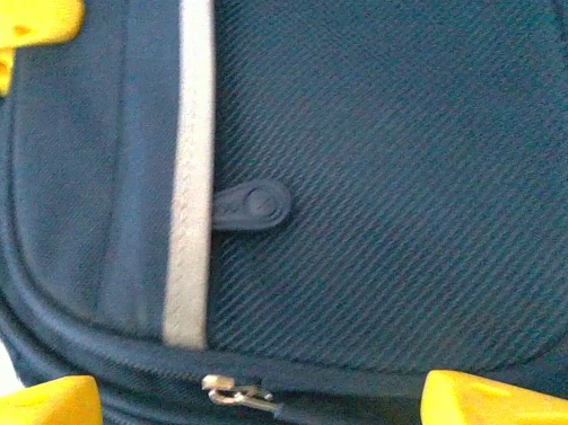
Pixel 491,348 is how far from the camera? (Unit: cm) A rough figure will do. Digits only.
10
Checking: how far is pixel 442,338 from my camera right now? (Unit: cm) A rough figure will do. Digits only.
11
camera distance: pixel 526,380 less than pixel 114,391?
Yes
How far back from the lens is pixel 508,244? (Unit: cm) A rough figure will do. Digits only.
11
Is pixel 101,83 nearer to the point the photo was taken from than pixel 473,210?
No
